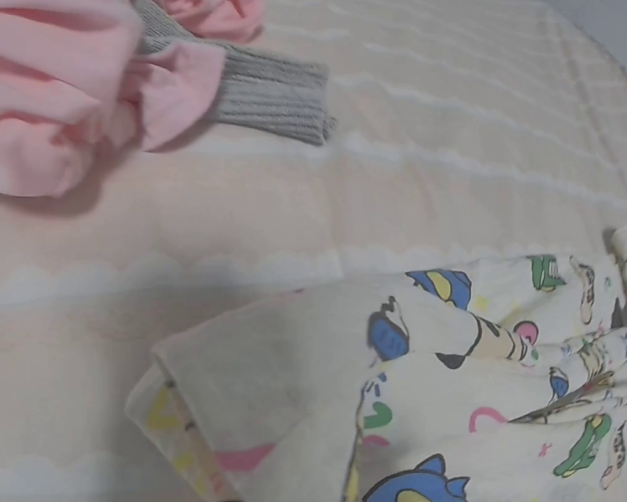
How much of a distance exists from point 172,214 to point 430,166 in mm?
171

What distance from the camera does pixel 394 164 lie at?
204 millimetres

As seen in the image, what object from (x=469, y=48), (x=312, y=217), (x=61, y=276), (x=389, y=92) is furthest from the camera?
(x=469, y=48)

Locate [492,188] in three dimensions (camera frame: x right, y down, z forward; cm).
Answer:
(13.8, -5.1, 23.2)

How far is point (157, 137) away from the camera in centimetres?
14.7

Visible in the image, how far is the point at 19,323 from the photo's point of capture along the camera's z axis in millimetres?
95

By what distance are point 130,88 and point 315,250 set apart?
0.120 meters

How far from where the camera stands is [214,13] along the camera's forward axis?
21.3 centimetres

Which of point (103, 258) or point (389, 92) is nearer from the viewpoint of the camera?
point (103, 258)

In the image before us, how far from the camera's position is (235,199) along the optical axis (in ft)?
0.509

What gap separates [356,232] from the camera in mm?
168

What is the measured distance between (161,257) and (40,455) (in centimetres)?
9.5

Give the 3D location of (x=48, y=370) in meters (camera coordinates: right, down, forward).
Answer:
(-0.102, 0.043, 0.092)

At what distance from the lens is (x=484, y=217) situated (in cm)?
21.1

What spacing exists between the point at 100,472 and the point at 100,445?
1.0cm

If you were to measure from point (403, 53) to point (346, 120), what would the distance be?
16.6 centimetres

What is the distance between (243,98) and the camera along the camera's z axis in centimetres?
17.4

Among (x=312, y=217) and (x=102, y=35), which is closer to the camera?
(x=102, y=35)

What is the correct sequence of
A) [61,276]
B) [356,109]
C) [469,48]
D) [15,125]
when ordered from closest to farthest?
[15,125] < [61,276] < [356,109] < [469,48]

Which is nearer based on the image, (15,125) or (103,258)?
(15,125)

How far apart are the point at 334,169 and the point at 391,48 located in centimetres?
21.1

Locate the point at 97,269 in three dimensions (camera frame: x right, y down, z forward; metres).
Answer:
(-0.092, 0.005, 0.117)

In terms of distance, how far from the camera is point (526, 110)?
1.156ft
